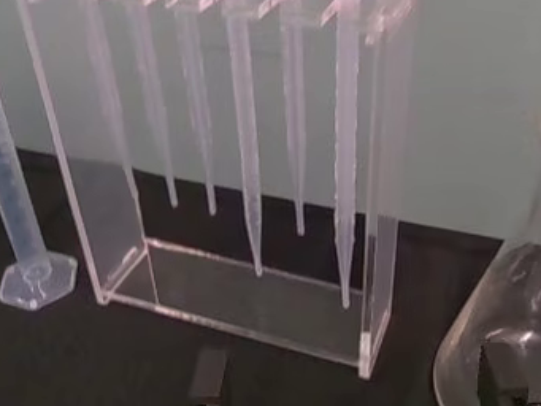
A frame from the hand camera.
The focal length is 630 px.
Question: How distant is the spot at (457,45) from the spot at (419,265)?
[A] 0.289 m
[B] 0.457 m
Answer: [A] 0.289 m

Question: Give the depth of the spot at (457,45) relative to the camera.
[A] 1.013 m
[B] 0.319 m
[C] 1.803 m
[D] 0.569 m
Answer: [D] 0.569 m

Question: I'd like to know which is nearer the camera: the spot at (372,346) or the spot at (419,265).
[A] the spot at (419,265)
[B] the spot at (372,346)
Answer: [B] the spot at (372,346)

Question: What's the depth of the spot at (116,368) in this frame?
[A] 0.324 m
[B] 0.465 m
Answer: [A] 0.324 m

